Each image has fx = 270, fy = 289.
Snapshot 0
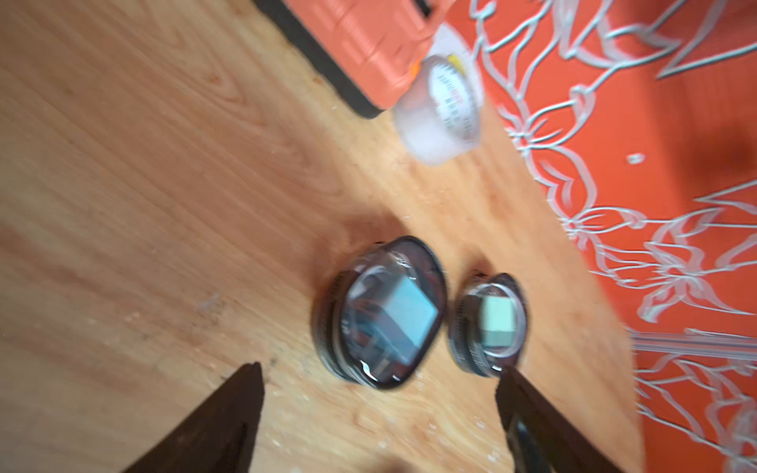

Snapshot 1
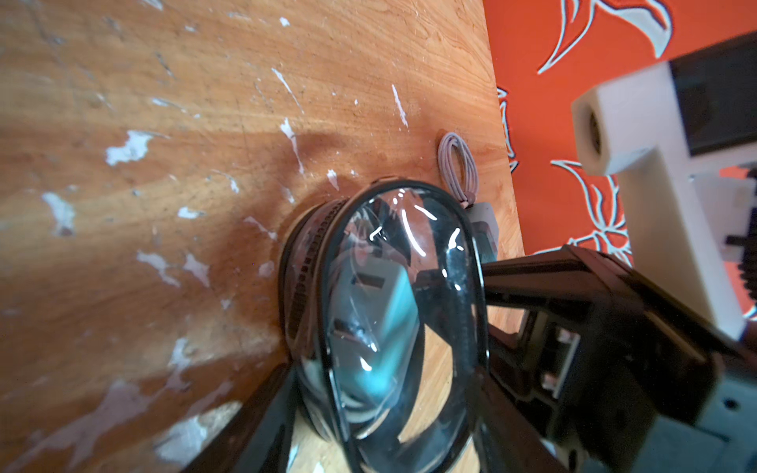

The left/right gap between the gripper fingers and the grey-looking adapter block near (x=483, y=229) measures 8.8 centimetres right.
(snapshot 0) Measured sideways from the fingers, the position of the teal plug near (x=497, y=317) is 11.5 centimetres right.
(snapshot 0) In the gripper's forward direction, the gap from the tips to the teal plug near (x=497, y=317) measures 13.8 centimetres.
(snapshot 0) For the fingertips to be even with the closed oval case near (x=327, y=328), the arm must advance 6.0 centimetres.
